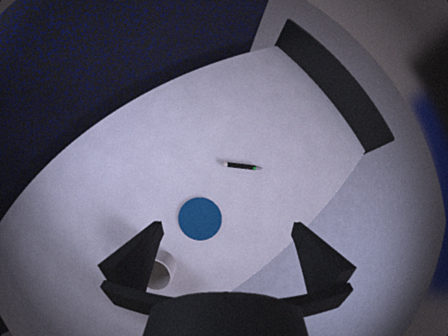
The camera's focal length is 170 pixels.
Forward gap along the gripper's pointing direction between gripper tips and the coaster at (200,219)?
Approximately 21.0 cm
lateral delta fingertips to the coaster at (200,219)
Left 6.0 cm
